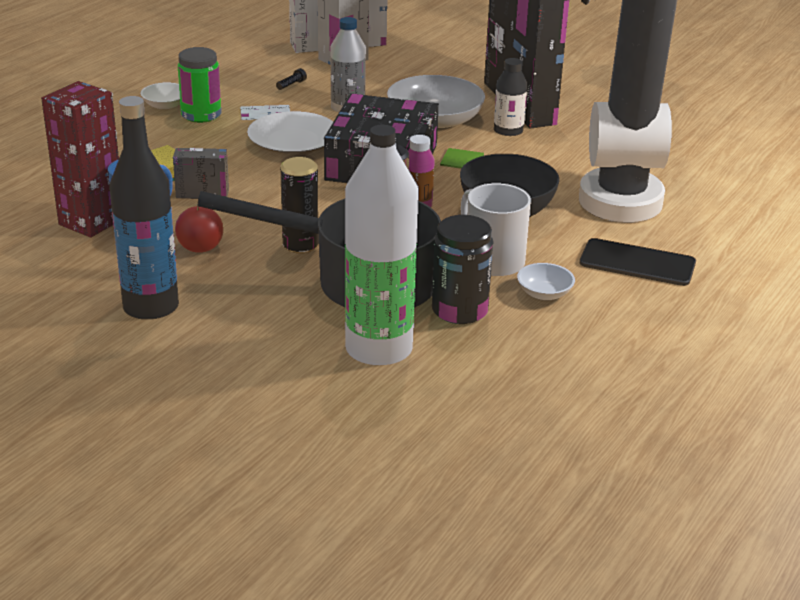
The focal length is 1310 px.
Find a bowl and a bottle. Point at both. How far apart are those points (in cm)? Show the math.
Bowl: pixel (545, 280), depth ~ 185.6 cm
Bottle: pixel (510, 99), depth ~ 221.8 cm
Difference across the image ~ 31.2 cm
Depth difference = 221.8 - 185.6 = 36.2 cm
Total distance = sqrt(difference across the image**2 + depth difference**2) = sqrt(31.2**2 + 36.2**2) = 47.8 cm
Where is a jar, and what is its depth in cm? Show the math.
Position in the image: (199, 84)
Opposite edges: (196, 47), (202, 122)
Size in pixels = sqrt((202 - 196)**2 + (122 - 47)**2) = 75 px
Real size ~ 12.8 cm
Distance from the camera = focal length * real size / size in pixels = 1310 * 12.8 / 75 = 223.6 cm
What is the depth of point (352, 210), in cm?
158.1
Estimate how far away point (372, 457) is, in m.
1.53
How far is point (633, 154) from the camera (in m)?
1.96
